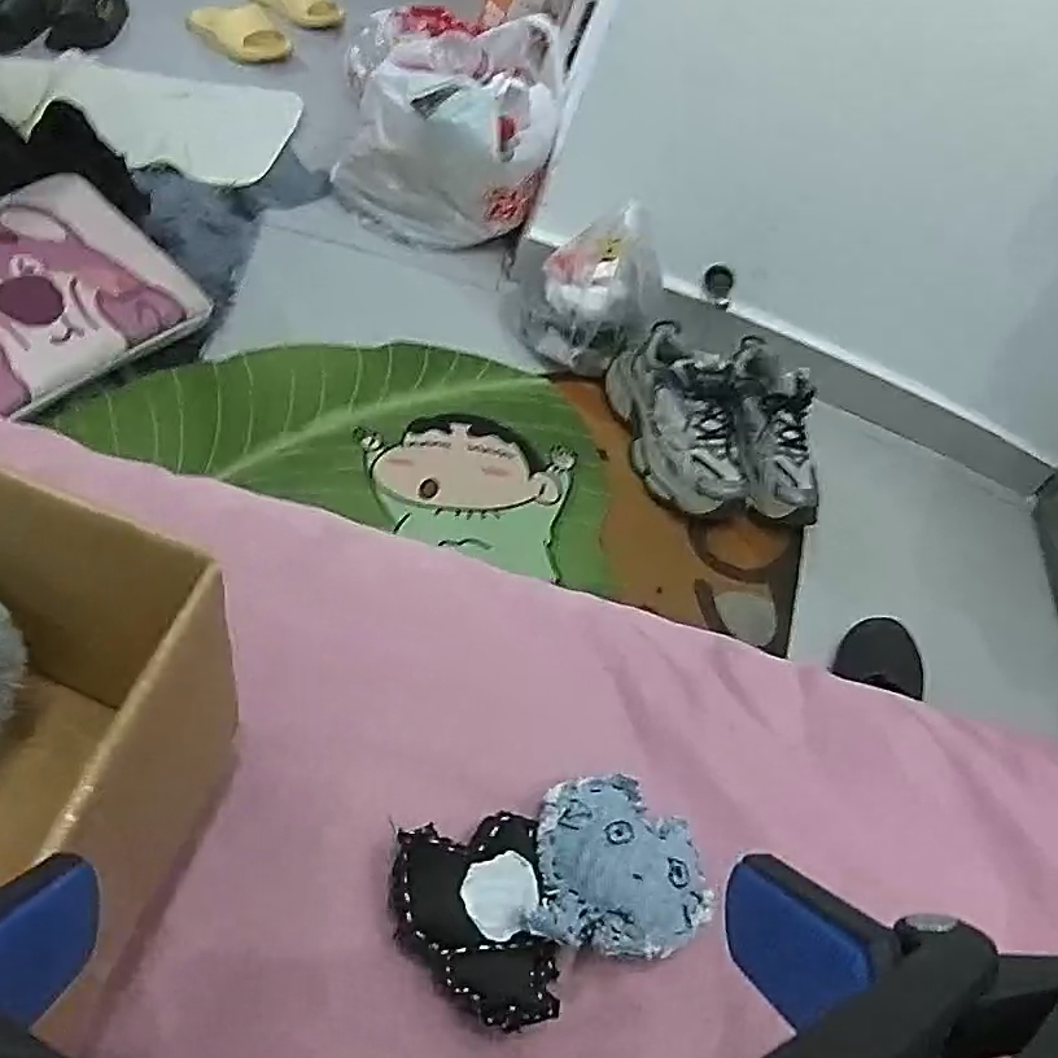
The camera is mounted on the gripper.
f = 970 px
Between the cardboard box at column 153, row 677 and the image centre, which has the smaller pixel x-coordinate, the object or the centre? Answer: The object.
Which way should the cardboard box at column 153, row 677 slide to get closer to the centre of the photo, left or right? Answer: Right.
